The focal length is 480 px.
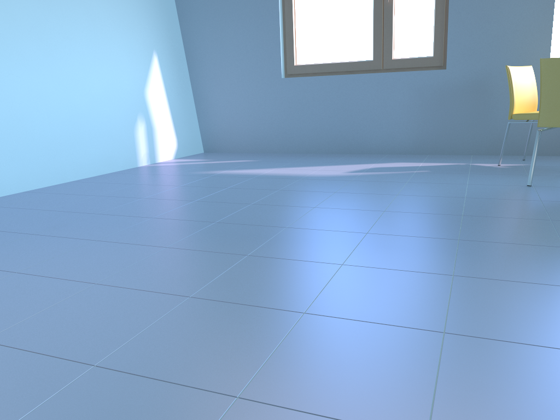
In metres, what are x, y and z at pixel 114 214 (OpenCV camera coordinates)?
(-0.85, 0.02, 2.49)

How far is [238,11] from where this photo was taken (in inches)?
181

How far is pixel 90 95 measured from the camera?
12.1 ft

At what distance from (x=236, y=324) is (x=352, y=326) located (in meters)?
0.29

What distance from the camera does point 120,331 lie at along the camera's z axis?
1.23 meters

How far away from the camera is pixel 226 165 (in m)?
4.08

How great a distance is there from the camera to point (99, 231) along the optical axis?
218 centimetres

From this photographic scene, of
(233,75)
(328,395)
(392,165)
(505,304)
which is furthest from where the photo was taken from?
(233,75)

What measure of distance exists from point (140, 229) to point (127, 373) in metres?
1.21

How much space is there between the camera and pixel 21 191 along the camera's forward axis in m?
3.21

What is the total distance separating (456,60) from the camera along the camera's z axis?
399cm

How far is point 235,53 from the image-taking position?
4.70 metres

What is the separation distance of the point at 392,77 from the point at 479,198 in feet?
6.59

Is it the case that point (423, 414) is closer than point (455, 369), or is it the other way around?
point (423, 414)

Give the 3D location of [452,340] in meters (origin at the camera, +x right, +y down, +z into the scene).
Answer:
(0.40, 0.30, 1.12)

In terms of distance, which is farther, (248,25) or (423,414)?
(248,25)

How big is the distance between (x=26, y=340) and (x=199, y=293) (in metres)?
0.46

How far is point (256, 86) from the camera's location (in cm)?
470

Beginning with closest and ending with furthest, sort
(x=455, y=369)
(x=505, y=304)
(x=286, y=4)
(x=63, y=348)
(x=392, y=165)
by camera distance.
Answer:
(x=455, y=369)
(x=63, y=348)
(x=505, y=304)
(x=392, y=165)
(x=286, y=4)

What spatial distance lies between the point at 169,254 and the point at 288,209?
80 centimetres

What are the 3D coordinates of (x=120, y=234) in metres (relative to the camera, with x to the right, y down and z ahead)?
(-0.70, 0.11, 2.11)

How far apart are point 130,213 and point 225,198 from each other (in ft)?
1.75

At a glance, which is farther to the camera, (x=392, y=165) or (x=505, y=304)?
(x=392, y=165)
